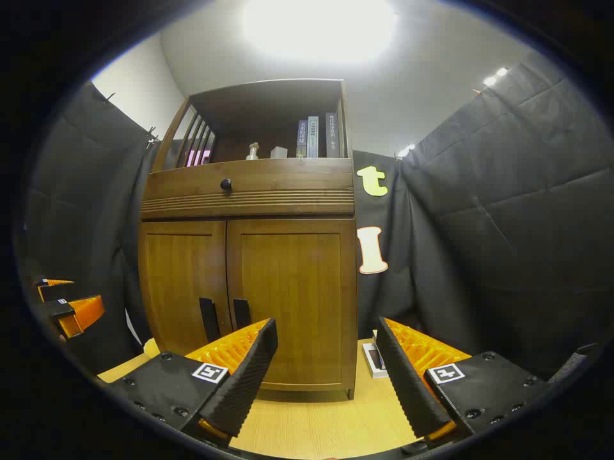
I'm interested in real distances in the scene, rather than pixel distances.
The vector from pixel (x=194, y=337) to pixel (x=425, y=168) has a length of 1.455m.
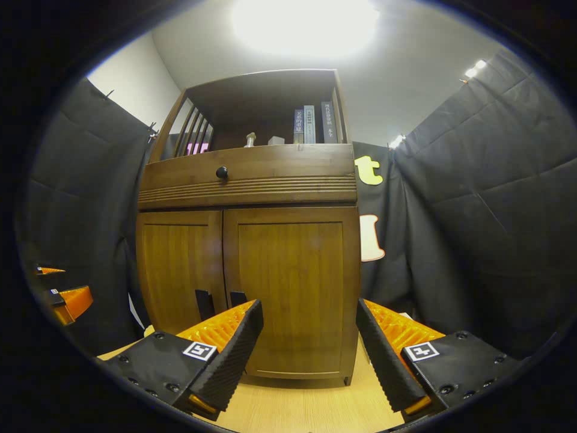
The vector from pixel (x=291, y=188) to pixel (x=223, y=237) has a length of 0.186m.
